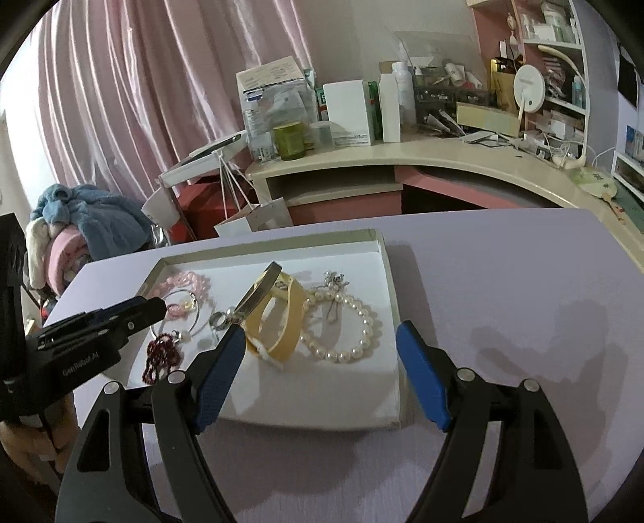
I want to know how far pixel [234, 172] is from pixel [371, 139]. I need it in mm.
377

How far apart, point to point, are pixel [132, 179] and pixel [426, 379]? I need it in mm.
1343

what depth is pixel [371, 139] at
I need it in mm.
610

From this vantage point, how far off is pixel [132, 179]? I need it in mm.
903

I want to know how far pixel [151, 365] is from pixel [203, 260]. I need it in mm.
152

